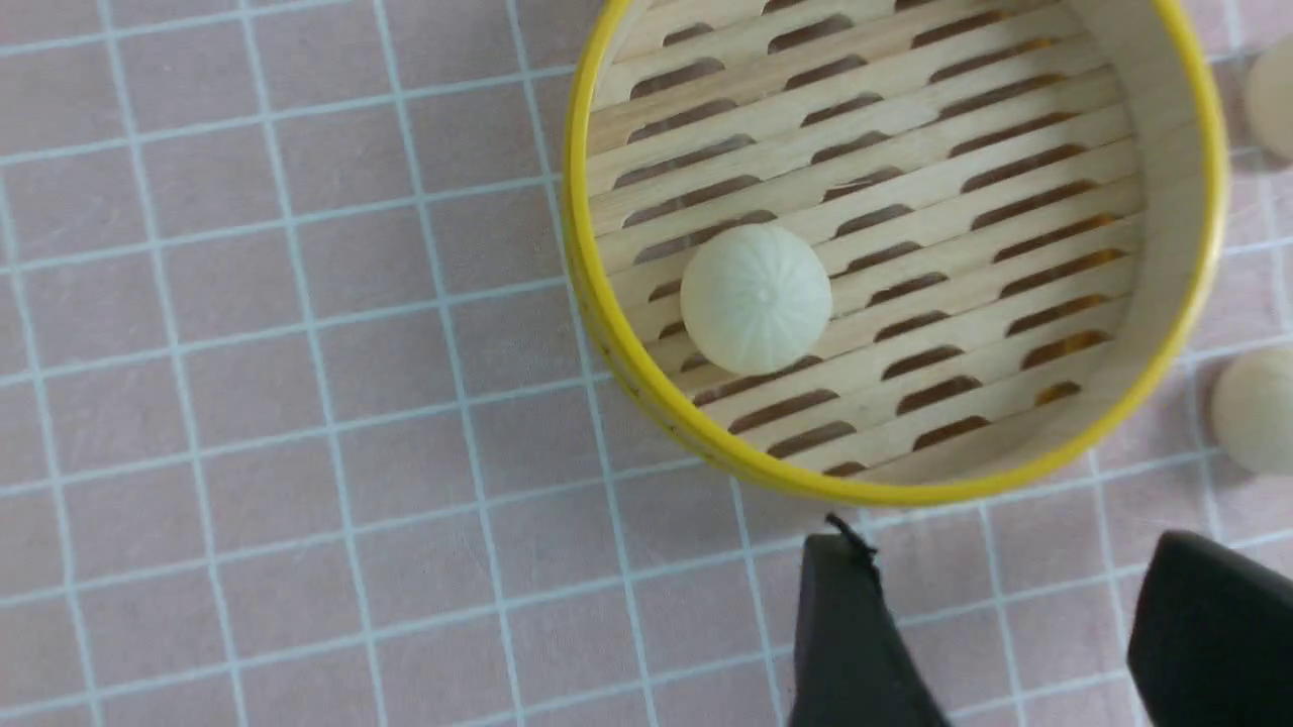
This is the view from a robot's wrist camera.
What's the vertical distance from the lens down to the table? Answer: 334 mm
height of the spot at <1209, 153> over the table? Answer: 67 mm
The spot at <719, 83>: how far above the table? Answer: 31 mm
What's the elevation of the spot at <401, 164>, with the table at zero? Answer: 0 mm
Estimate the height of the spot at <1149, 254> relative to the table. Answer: 47 mm
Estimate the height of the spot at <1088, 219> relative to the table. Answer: 32 mm
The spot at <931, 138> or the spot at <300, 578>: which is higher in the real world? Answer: The spot at <931, 138>
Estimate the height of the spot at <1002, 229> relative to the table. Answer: 32 mm
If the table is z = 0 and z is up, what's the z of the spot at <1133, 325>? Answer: 46 mm
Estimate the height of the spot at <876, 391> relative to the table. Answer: 31 mm
